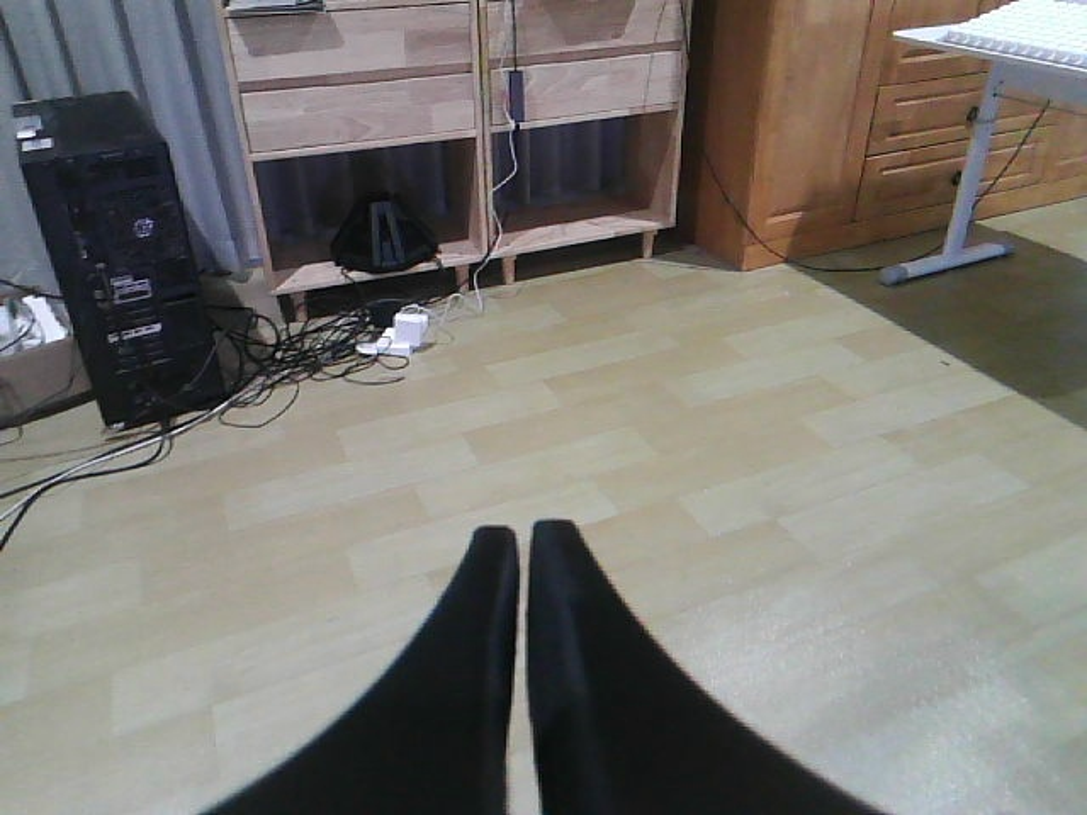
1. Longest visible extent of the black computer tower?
Approximately 0.74 m.
